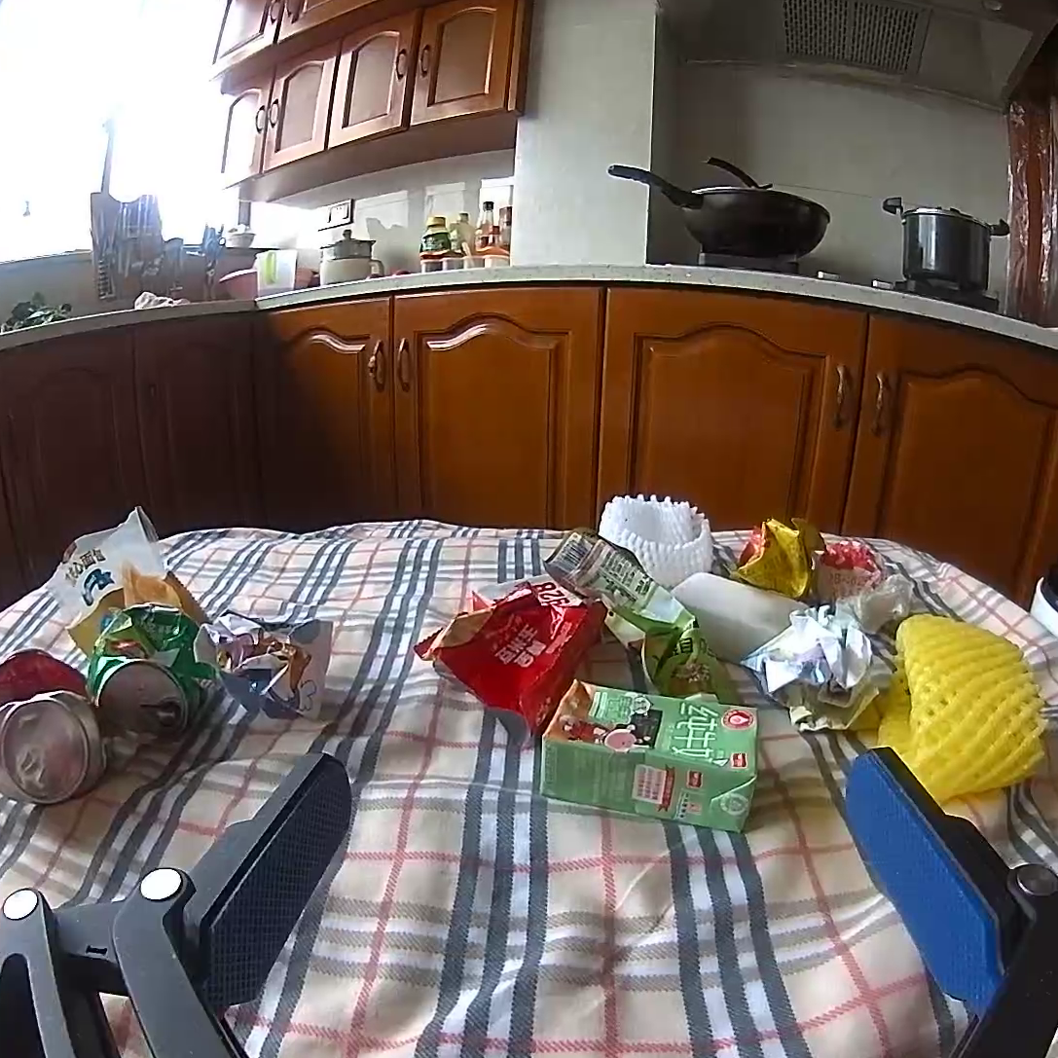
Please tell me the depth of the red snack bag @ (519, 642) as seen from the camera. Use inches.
Maybe 11.9 in.

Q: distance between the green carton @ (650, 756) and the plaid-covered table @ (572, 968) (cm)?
They're about 8.7 cm apart.

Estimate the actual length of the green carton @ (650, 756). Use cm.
Approximately 8.4 cm.

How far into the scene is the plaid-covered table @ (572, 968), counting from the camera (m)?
It's about 0.163 m away.

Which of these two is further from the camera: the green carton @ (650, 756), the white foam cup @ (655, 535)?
Probably the white foam cup.

